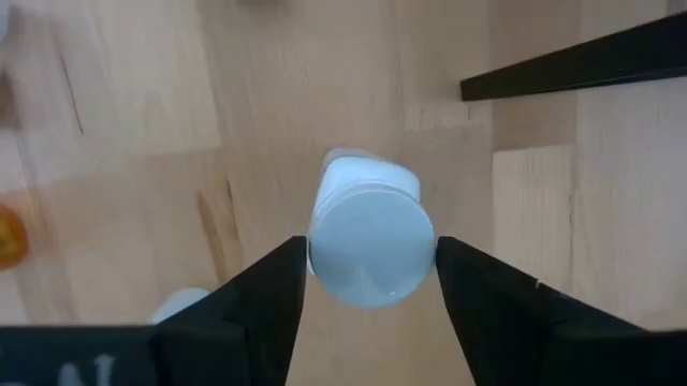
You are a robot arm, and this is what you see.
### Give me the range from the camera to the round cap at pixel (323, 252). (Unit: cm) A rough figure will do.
About 10 cm

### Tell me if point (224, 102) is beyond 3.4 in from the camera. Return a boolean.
True

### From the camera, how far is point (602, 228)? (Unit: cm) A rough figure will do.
About 20 cm

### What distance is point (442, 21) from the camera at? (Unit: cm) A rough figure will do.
About 17 cm

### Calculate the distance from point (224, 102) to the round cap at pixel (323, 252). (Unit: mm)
About 112 mm

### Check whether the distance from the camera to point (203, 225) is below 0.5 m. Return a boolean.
True

